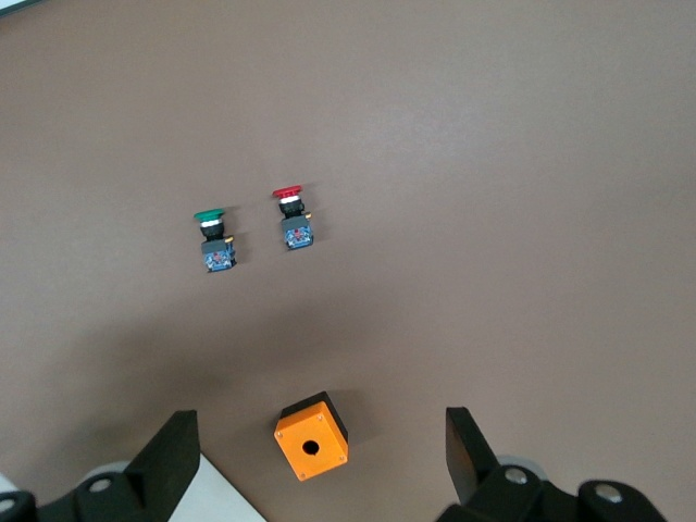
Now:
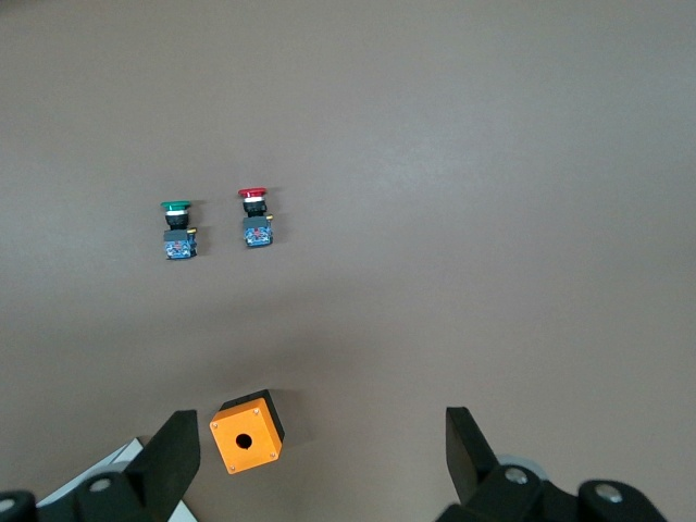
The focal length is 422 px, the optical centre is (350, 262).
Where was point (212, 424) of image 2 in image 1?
[277, 433]
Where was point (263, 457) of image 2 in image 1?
[332, 461]
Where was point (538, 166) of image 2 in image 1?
[591, 126]
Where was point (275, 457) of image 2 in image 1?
[344, 460]
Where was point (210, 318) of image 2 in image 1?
[258, 326]
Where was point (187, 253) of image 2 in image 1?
[228, 264]
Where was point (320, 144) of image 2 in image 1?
[352, 130]
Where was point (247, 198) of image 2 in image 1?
[283, 199]
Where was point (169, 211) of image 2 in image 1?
[203, 222]
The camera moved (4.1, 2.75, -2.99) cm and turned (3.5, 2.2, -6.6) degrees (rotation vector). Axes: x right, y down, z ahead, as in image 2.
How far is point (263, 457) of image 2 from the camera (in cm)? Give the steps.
Match in image 1: (332, 461)
Lens distortion: small
With the camera's turn undone = (332, 461) rotated by (-3.5, -2.2, 6.6) degrees = (290, 490)
Disparity in y = 490 - 457 = 33 px
Pixels from centre = 490 - 262 = 228 px
Depth = (focal length * move down - pixels from centre * move ahead) / disparity = (422 * 2.75 - 228 * (-2.99)) / 33 = (1160.5 - (-681.72)) / 33 = 1842.22 / 33 = 55.8 cm
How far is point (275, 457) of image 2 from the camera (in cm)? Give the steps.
Match in image 1: (344, 460)
Lens distortion: small
With the camera's turn undone = (344, 460) rotated by (-3.5, -2.2, 6.6) degrees = (302, 490)
Disparity in y = 490 - 457 = 33 px
Pixels from centre = 490 - 262 = 228 px
Depth = (focal length * move down - pixels from centre * move ahead) / disparity = (422 * 2.75 - 228 * (-2.99)) / 33 = (1160.5 - (-681.72)) / 33 = 1842.22 / 33 = 55.8 cm
